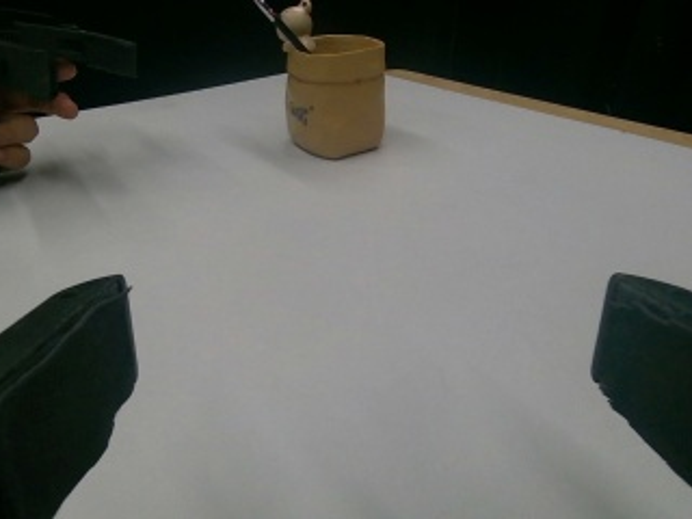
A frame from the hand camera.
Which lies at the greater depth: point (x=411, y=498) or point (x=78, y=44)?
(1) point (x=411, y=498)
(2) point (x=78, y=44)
2
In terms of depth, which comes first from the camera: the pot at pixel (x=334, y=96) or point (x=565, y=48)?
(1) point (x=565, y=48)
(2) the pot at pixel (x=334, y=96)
2
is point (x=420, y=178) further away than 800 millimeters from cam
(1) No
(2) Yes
1
